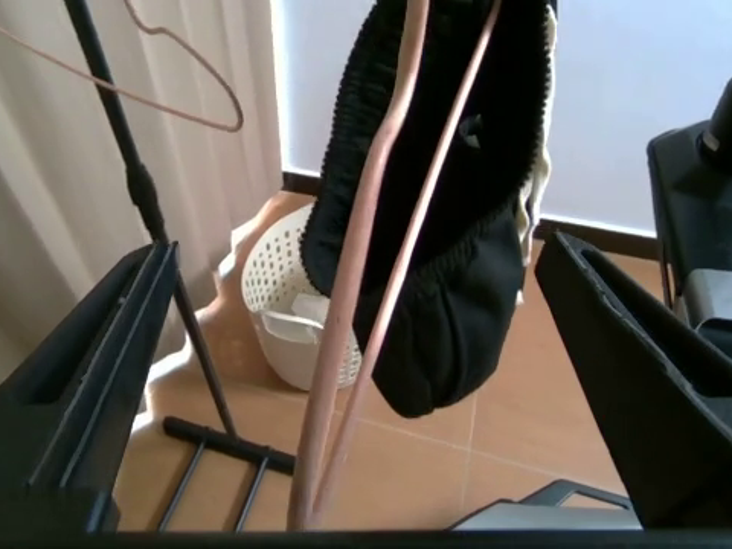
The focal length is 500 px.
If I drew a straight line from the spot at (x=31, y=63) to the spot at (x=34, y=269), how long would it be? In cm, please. 33.2cm
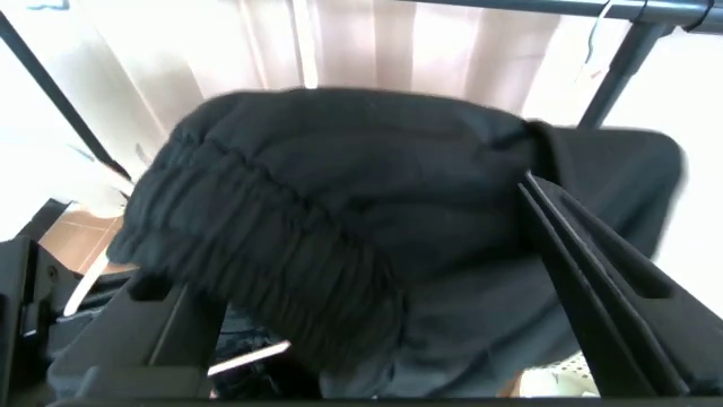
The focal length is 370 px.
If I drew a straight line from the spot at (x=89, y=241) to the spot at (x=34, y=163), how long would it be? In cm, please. 42.6cm
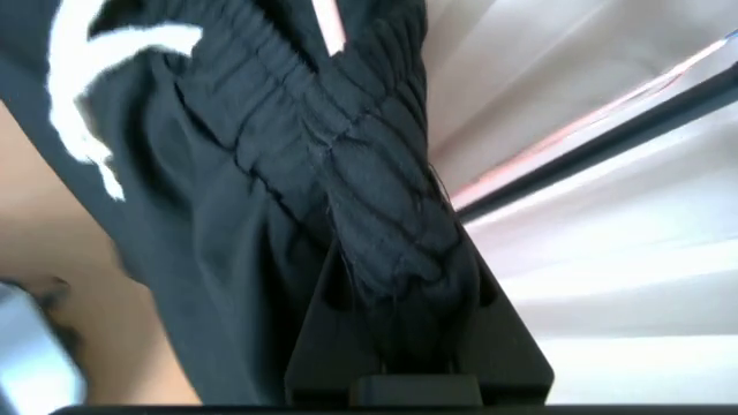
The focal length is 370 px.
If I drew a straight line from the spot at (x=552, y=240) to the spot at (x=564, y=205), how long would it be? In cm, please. 7.9cm
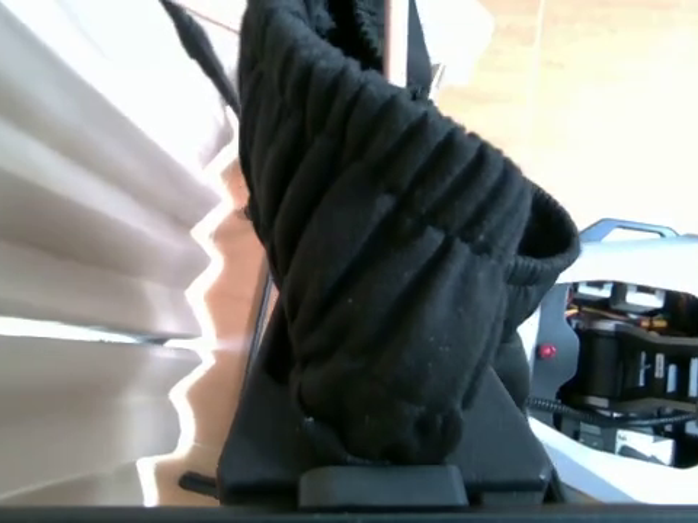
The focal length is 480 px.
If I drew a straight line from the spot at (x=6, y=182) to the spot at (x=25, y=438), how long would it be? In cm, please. 43.7cm
